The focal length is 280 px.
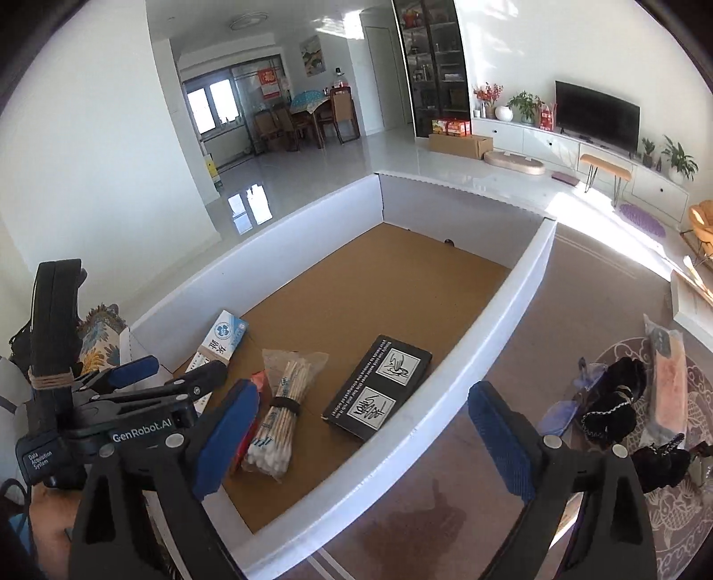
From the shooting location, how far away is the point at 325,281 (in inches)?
15.07

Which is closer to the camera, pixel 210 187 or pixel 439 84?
pixel 439 84

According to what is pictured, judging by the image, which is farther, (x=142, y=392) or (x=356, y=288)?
(x=356, y=288)

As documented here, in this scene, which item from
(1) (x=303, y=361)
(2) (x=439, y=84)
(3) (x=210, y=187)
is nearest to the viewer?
(1) (x=303, y=361)

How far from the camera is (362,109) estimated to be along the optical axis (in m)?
3.547

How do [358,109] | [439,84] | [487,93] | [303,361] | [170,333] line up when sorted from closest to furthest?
1. [303,361]
2. [170,333]
3. [487,93]
4. [439,84]
5. [358,109]

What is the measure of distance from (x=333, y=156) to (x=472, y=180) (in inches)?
78.83

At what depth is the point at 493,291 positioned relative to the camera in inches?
12.36

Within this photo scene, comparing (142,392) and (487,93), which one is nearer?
(142,392)

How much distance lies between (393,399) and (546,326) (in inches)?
8.04

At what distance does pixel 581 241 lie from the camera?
366 mm

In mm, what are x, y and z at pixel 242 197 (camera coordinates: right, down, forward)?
(-1327, -1211, 2700)

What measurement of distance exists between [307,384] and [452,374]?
0.515ft

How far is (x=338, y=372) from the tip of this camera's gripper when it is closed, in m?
0.149

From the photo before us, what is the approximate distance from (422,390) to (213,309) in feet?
0.997

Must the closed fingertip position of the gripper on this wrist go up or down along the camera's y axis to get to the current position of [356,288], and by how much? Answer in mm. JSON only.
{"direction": "up", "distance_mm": 59}

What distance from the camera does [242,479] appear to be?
0.658 ft

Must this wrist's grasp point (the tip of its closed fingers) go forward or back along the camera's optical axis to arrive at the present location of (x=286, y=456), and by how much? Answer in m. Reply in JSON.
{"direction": "forward", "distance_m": 0.071}

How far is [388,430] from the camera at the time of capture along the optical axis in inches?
5.06

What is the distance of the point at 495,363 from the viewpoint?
250mm

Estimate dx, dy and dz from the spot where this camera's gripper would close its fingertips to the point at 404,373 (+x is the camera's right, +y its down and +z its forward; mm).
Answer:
(35, 20, 94)

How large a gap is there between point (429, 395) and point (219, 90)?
5.754 meters

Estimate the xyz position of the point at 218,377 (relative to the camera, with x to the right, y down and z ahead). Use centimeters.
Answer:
(-8.5, 4.2, 14.5)

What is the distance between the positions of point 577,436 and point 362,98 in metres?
4.711

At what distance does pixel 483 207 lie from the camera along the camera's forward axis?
1.052ft

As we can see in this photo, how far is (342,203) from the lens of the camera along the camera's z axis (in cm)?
41.0

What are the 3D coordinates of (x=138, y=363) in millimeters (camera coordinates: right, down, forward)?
(-187, 49, 171)
